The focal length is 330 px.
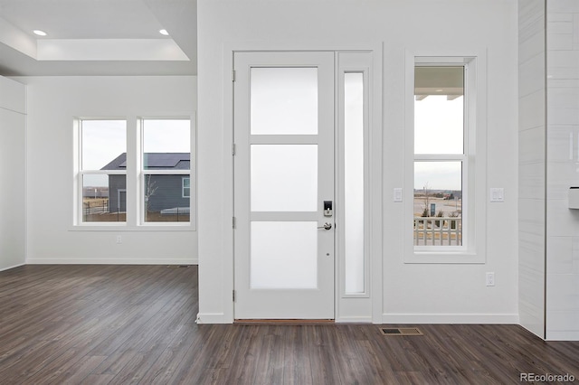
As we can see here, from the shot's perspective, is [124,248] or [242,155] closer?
[242,155]

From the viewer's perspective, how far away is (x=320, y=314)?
295cm

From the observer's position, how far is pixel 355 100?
298 cm

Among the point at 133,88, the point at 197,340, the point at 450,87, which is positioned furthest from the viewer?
the point at 133,88

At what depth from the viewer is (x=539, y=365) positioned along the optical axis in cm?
225

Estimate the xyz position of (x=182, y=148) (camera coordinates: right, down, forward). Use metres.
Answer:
(-1.77, -0.72, 5.38)

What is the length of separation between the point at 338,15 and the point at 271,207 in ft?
6.02

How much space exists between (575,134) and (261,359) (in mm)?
3018

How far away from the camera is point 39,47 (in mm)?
4656

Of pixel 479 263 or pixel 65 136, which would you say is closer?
pixel 479 263

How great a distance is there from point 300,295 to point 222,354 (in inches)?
33.9

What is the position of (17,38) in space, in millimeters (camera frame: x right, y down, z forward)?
(-3589, -2036, 4309)

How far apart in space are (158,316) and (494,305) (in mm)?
3109

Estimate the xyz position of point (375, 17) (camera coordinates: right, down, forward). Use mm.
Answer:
(779, -1578, 2941)

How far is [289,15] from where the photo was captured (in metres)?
2.94

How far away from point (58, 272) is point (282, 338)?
390 cm

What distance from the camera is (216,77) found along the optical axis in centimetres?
294

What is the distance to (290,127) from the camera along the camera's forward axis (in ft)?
9.80

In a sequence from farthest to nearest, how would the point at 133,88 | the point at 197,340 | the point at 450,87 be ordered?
the point at 133,88
the point at 450,87
the point at 197,340

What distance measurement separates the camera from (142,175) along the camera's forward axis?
5312 mm

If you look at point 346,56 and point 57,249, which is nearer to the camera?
point 346,56

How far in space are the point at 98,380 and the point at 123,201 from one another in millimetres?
3792

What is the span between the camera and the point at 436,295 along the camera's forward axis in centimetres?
297
